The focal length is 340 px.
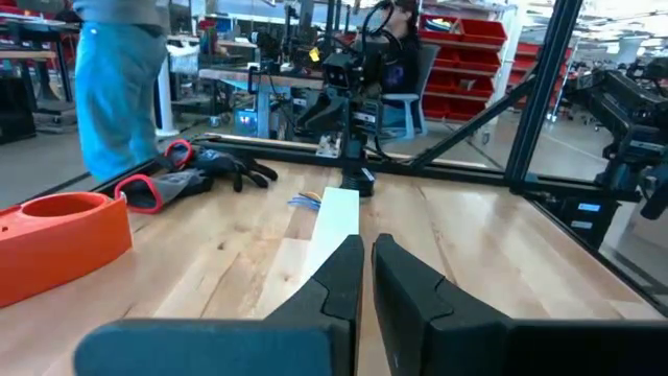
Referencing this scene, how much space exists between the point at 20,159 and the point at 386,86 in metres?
3.296

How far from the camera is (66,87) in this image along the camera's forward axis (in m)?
3.703

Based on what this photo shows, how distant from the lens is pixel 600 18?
3.798 m

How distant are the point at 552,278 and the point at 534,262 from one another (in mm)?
35

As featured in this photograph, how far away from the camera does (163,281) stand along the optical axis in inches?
14.11

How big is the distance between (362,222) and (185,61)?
360.8 centimetres

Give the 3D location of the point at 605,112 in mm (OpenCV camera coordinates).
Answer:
(600, -175, 744)

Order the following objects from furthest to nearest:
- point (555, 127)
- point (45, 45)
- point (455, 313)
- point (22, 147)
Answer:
1. point (555, 127)
2. point (45, 45)
3. point (22, 147)
4. point (455, 313)

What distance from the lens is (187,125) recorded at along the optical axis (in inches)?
145.87

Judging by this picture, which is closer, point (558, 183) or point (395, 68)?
point (395, 68)

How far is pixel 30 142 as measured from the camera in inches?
118.83

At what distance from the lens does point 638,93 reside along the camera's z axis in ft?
2.311

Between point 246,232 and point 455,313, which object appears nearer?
point 455,313

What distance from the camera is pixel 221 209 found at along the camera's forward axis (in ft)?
1.728

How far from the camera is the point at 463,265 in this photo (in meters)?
0.444

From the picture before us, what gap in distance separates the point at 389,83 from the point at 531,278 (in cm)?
36.2

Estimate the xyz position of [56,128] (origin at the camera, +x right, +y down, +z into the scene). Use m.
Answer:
(-2.829, -0.626, 3.380)

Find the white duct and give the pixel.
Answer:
(338, 213)
